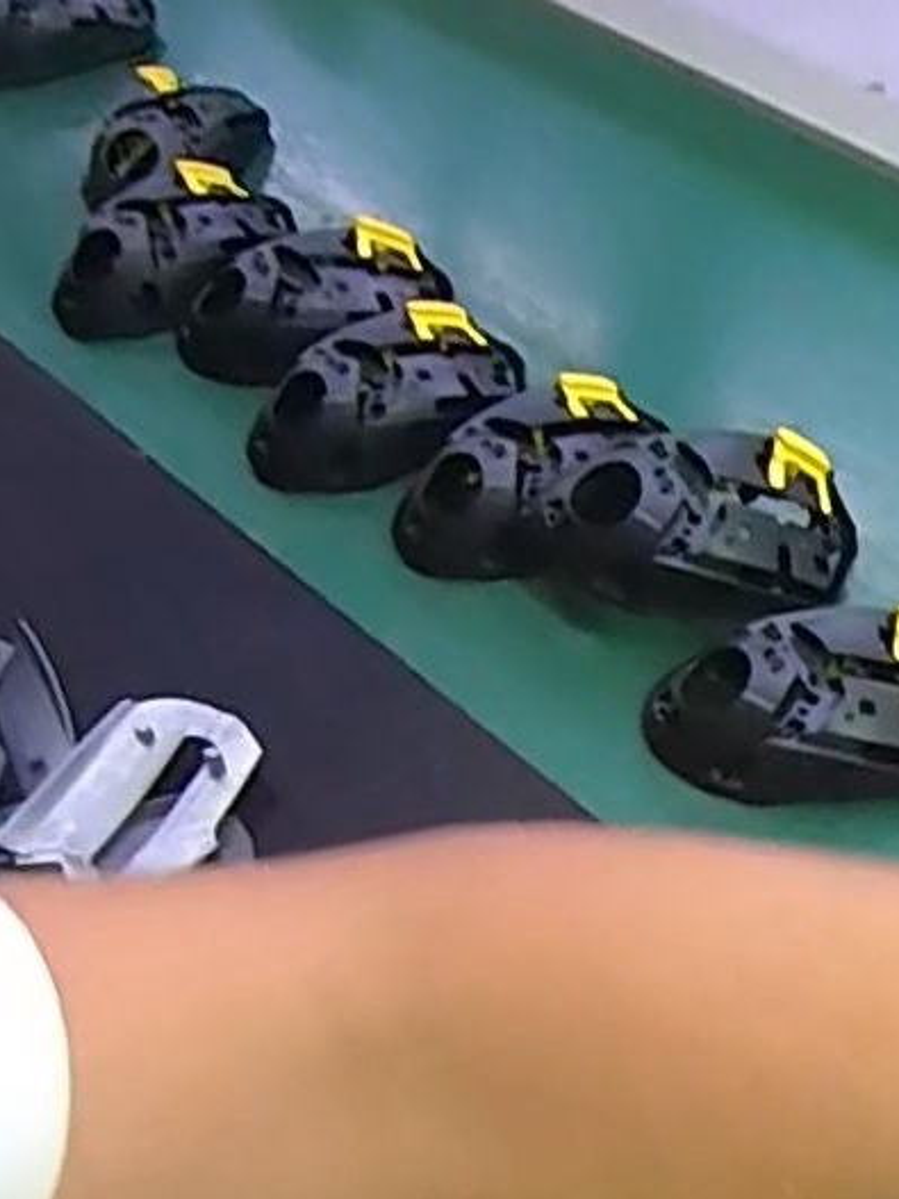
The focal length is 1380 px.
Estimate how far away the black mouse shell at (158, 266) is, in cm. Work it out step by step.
Opposite edges: (75, 341), (253, 194)
Actual size ≈ 10.2 cm
Apparent size = √((253 − 75)² + (341 − 194)²) = 231 px
Distance from the camera = focal length × actual size ÷ apparent size = 1380 × 10.2 ÷ 231 = 60.9 cm
